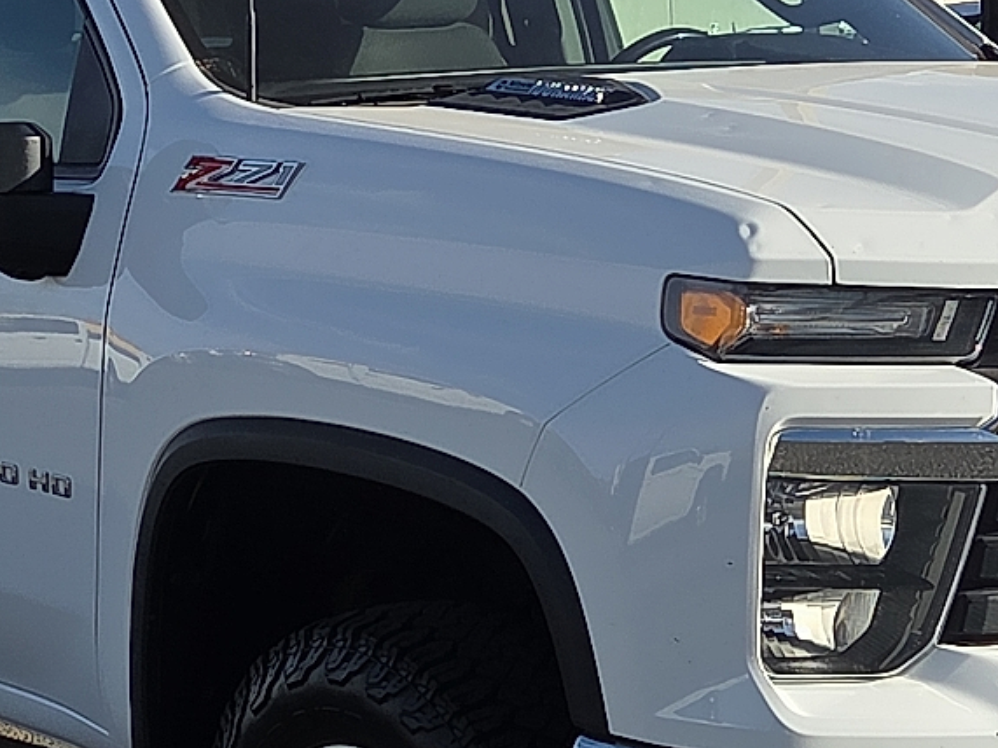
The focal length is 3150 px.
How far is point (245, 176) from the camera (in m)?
4.062
